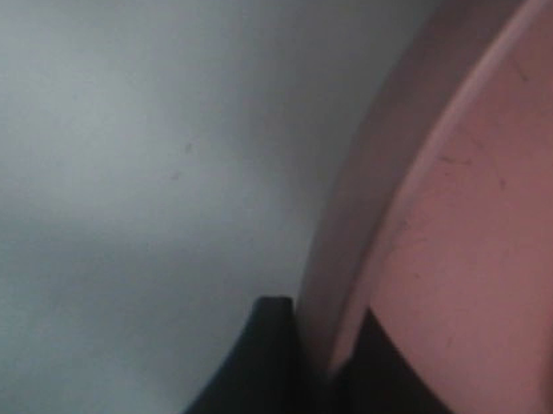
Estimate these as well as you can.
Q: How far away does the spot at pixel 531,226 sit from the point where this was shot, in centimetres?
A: 13.2 centimetres
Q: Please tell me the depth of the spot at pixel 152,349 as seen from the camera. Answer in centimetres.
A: 23.2 centimetres
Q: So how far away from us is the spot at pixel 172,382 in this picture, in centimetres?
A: 24.1 centimetres
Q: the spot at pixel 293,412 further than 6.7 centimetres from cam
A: yep
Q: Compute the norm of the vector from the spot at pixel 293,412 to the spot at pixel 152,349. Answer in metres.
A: 0.140 metres
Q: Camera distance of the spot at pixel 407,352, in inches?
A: 4.9 inches
